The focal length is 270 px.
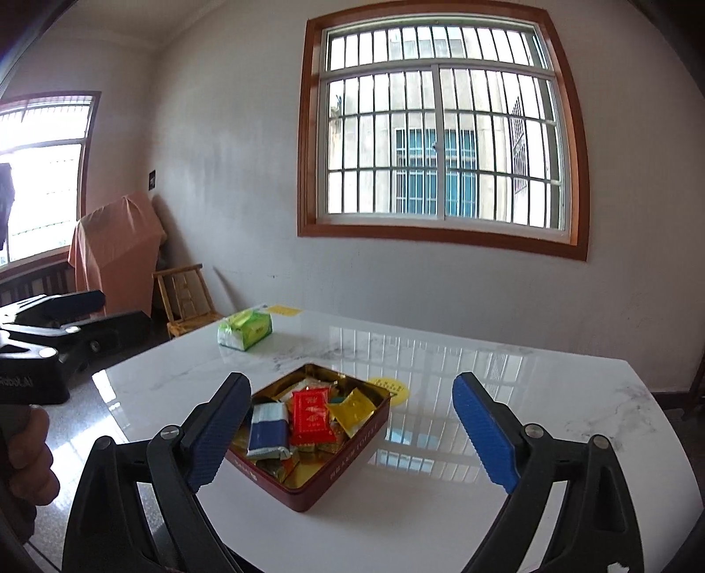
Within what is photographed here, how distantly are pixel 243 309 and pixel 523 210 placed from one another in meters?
1.868

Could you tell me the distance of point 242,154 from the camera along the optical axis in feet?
4.963

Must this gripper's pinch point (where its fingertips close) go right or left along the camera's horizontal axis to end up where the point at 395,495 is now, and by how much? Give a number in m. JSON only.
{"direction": "right", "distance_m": 0.054}

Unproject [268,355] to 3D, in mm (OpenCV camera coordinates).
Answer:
(-201, 136, 629)

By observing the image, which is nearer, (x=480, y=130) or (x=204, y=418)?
(x=204, y=418)

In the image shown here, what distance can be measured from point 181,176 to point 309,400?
2.278 metres

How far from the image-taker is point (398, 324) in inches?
54.86

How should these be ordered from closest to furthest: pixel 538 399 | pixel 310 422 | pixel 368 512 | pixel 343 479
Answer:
pixel 368 512 → pixel 343 479 → pixel 310 422 → pixel 538 399

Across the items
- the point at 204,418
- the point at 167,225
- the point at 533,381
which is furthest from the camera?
the point at 167,225

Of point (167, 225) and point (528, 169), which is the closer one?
point (528, 169)

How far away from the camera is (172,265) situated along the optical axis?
206.1cm

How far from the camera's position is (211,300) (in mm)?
1924

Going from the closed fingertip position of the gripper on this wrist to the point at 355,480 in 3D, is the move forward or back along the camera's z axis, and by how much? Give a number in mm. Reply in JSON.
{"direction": "forward", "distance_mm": 169}

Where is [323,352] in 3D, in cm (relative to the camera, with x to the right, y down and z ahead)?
(-6.8, 12.9, 65.3)

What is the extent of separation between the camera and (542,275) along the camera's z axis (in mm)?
1054

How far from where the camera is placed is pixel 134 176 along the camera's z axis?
7.014 feet

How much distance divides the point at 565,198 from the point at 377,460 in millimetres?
1449

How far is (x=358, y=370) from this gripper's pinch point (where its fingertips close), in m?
0.463

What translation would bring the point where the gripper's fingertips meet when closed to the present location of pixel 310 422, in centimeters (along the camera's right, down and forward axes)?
(-5.9, 14.0, 22.9)

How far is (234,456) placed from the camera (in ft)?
0.949

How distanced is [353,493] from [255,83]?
2139 mm

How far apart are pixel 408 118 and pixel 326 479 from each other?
5.424 ft

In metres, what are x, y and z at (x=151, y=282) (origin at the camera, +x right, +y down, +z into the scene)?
(-1.661, -0.140, 1.816)

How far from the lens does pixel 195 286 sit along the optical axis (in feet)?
5.667

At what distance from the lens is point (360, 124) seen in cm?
140.2

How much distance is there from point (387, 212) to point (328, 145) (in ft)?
1.890

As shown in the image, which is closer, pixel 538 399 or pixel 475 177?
pixel 538 399
